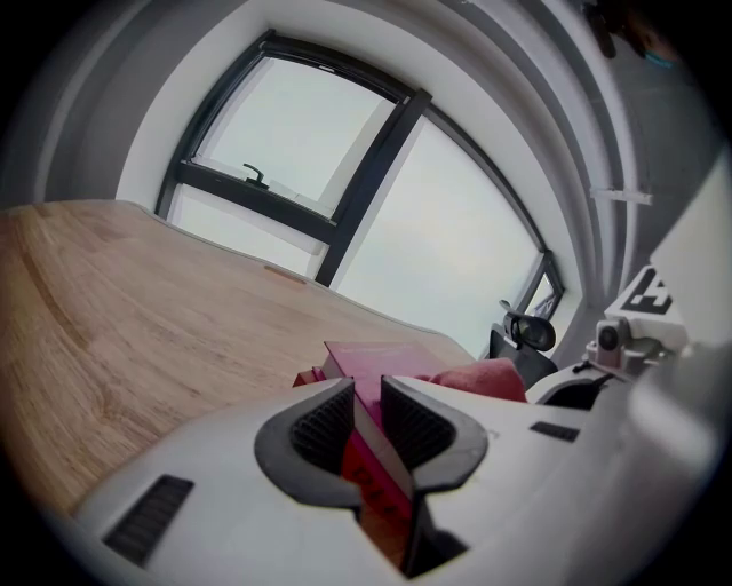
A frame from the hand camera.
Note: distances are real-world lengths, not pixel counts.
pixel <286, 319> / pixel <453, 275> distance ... 104.2 centimetres
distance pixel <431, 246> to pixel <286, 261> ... 78.4 centimetres
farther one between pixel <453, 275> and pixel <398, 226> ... pixel <453, 275>
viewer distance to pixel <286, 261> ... 78.7 centimetres
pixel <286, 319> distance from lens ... 25.4 centimetres
